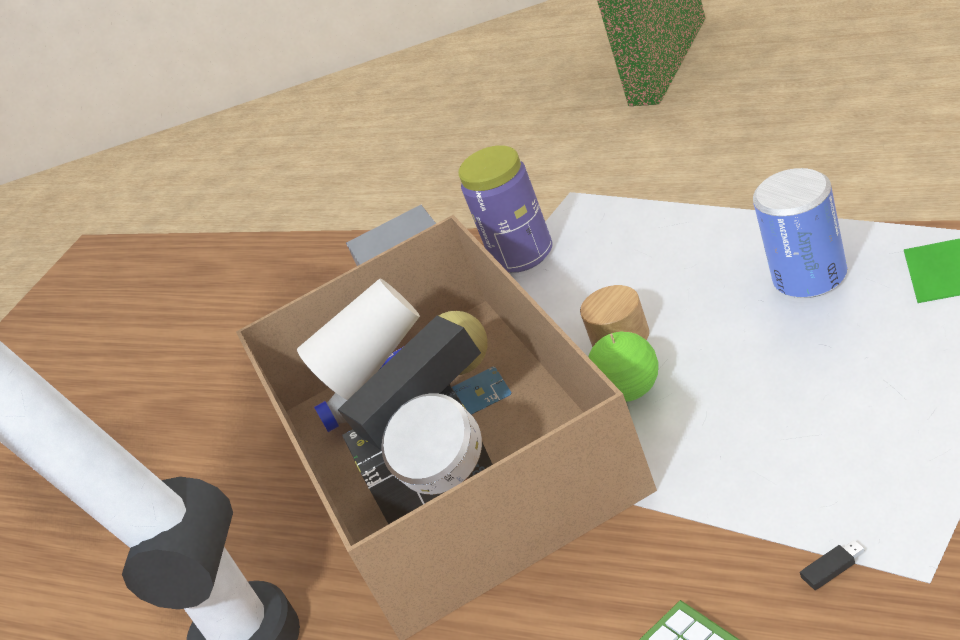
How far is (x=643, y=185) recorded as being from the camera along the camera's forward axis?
110.25 inches

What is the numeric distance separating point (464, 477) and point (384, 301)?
0.219m

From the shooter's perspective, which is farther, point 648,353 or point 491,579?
point 648,353

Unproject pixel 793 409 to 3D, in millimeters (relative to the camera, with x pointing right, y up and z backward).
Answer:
(283, -81, -1166)

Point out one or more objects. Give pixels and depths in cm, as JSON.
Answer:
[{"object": "block", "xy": [410, 377], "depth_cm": 117.0}, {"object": "cylinder", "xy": [613, 313], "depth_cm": 128.2}]

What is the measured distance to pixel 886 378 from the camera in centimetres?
115.8

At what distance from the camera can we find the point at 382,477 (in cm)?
117.4

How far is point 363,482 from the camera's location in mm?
1275

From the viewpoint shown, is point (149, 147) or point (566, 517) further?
point (149, 147)

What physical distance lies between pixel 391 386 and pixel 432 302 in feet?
0.838

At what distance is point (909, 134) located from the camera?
103.46 inches

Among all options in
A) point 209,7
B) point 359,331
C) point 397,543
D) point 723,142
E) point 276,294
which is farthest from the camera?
point 209,7

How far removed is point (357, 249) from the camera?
5.076 feet

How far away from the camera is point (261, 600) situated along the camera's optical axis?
3.775ft

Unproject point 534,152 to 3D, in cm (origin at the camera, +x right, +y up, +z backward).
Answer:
(12.9, 39.7, -305.8)

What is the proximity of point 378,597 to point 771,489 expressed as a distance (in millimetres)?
345

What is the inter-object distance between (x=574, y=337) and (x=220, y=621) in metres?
0.469

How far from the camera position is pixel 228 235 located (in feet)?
5.774
